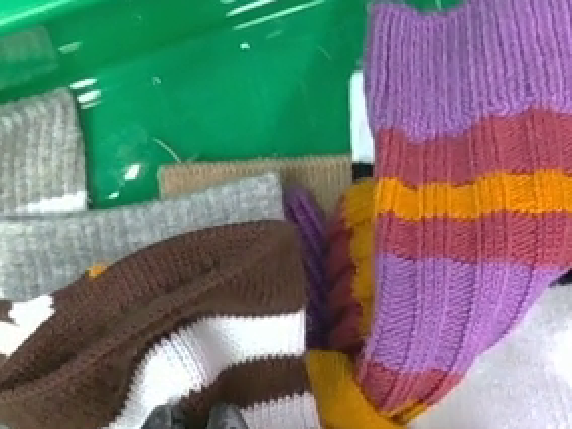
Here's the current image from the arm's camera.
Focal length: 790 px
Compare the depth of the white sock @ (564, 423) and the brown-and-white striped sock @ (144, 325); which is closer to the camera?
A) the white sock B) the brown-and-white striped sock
B
